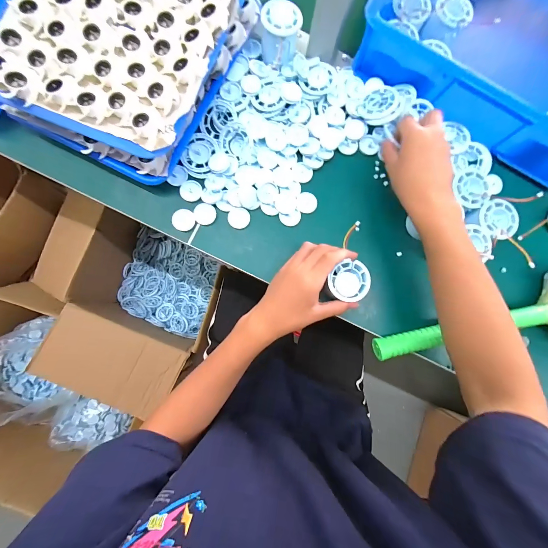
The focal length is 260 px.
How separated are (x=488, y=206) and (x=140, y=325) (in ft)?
3.534

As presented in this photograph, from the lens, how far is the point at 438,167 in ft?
1.026

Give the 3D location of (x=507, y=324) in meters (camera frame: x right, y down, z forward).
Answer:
(0.257, 0.056, 0.291)

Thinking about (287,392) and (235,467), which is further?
(287,392)

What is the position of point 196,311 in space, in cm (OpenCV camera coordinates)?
(-25.6, 12.5, 87.3)

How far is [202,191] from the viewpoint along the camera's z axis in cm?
38.7

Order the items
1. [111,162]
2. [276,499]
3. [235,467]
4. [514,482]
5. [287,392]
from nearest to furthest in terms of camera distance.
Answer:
[514,482] < [276,499] < [235,467] < [111,162] < [287,392]

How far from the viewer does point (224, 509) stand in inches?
10.20

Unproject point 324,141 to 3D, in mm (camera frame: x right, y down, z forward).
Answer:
(76, -200, 400)

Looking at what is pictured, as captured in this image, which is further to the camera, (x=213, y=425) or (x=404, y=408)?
(x=404, y=408)

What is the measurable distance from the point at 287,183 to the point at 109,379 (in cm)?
63.8

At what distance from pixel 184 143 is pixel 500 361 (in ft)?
1.540

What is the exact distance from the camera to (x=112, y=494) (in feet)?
0.852

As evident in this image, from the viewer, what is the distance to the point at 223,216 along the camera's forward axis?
39.0 cm

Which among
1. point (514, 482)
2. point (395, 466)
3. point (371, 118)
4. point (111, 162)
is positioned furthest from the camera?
point (395, 466)

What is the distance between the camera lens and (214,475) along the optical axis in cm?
29.1

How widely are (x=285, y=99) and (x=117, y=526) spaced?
0.530 meters

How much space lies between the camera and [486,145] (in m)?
0.417

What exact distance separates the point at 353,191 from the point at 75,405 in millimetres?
985

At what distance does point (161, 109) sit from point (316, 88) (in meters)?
0.230

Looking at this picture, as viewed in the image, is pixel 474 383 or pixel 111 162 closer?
pixel 474 383

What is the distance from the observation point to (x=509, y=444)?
0.760ft

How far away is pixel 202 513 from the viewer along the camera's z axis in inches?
9.88
